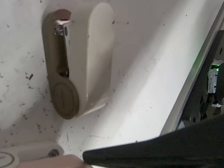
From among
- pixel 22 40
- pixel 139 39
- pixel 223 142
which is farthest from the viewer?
pixel 139 39

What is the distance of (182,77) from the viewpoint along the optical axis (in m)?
0.30

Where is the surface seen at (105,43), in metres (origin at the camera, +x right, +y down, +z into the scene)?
(-0.005, -0.022, 0.115)

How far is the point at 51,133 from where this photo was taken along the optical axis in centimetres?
13.3

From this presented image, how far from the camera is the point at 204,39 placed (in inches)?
14.32

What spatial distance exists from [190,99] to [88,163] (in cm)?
23.9

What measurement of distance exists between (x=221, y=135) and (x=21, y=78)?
0.330 ft

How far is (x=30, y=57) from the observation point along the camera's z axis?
0.12 meters

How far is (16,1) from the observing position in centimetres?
10.7

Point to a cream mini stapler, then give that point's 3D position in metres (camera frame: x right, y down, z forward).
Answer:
(82, 58), at (-0.017, -0.013, 0.108)

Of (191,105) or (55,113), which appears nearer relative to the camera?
(55,113)

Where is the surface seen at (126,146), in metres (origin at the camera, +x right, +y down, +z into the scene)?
(0.006, 0.028, 0.100)

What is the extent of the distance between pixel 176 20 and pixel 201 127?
21.3 cm

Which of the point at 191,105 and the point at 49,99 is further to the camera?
the point at 191,105

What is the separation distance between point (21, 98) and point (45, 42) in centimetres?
3.7

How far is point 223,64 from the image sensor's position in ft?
1.16

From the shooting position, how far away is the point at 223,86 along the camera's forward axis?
0.34m

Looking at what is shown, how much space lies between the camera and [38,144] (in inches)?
4.77
